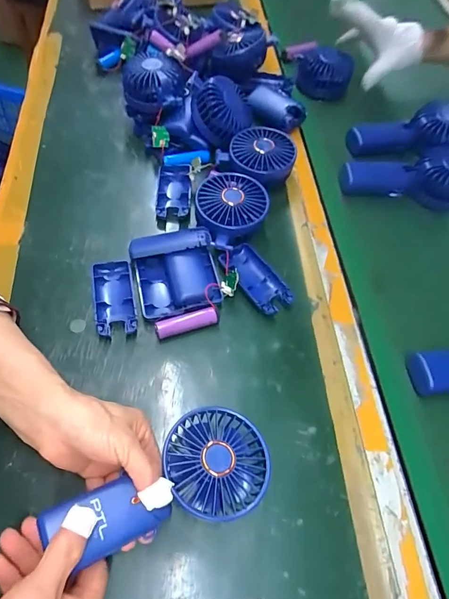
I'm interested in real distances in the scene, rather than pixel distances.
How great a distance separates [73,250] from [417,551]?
45.8 centimetres

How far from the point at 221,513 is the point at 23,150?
54.9cm

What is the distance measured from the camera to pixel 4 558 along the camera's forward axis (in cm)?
22.0

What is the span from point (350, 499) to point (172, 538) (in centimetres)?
15.9

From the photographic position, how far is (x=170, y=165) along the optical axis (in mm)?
501

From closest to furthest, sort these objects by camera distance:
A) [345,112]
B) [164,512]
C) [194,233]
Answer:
[164,512], [194,233], [345,112]

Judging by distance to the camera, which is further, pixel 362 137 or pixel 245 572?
pixel 362 137

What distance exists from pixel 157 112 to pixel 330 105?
30.4 centimetres

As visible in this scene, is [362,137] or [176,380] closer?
[176,380]

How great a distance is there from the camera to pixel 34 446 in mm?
247

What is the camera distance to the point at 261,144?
50.7 cm

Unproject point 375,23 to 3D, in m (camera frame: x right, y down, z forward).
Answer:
(0.230, -0.428, 0.630)

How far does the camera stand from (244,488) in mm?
271

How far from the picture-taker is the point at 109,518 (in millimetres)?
233

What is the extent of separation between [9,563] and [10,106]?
1.42 metres

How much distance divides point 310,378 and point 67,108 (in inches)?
21.86

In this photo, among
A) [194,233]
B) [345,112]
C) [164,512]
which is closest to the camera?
[164,512]

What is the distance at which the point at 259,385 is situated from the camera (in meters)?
0.36

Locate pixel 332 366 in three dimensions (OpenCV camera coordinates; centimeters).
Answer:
(11.0, 7.3, 38.4)

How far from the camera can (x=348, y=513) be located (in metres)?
0.31

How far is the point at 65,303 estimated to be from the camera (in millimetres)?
379

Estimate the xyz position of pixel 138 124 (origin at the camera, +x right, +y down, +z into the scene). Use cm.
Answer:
(-13.3, -26.0, 54.6)

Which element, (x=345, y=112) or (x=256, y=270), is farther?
(x=345, y=112)
